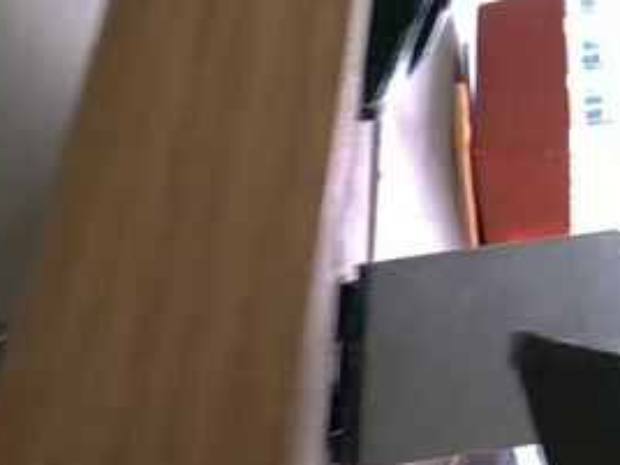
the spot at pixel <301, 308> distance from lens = 0.074 m.
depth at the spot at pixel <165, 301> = 0.075 m.
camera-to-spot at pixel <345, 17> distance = 0.093 m.
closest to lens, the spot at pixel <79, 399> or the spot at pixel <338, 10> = The spot at pixel <79, 399>.
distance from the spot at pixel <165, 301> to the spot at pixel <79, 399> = 0.011 m.
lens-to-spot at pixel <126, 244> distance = 0.078 m.
